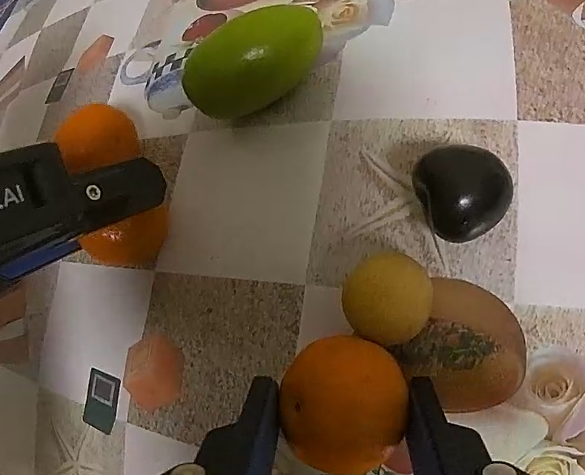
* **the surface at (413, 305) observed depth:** 11.3 centimeters.
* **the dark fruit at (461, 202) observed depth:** 11.2 centimeters.
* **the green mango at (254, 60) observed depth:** 14.9 centimeters.
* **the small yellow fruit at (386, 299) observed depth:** 11.4 centimeters.
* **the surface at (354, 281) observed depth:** 11.9 centimeters.
